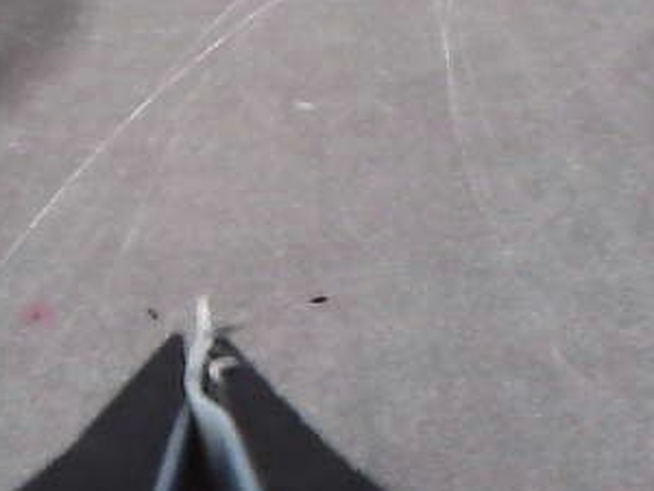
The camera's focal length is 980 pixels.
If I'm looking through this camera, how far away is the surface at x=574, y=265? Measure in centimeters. 33.3 cm
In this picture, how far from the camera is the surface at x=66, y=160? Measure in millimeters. 372 mm
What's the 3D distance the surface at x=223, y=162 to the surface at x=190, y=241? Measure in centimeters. 4.9 cm
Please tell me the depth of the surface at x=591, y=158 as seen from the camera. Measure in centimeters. 38.2 cm
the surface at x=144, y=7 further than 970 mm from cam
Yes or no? No
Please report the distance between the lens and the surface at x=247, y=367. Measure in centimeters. 11.7 cm
